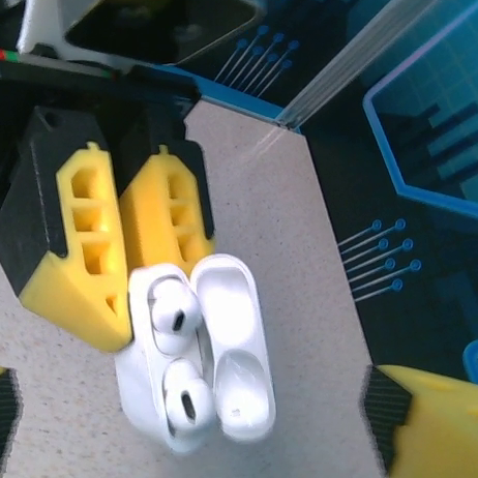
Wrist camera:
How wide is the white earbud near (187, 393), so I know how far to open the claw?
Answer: about 0.6 inches
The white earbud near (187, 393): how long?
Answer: about 0.9 inches
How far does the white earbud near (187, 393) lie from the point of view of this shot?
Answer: about 4.9 inches
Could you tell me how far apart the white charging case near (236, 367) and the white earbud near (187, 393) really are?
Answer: about 0.7 inches
